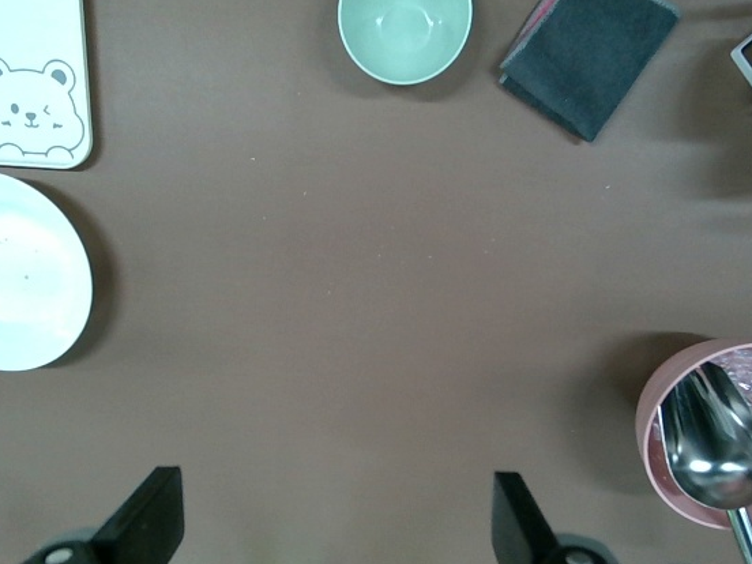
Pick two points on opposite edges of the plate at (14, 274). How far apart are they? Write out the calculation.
Actual size ≈ 21.9 cm
Opposite edges: (14, 179), (14, 369)
Size in the image = 369 − 179 = 190 px
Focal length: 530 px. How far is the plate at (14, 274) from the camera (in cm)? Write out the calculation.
Depth = focal length × actual size / size in the image = 530 × 21.9 / 190 = 61.1 cm
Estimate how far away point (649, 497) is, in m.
0.619
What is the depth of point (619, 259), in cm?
56.0
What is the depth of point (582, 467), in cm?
61.7
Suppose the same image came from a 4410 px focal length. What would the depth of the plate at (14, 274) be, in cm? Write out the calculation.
Depth = focal length × actual size / size in the image = 4410 × 21.9 / 190 = 508.3 cm
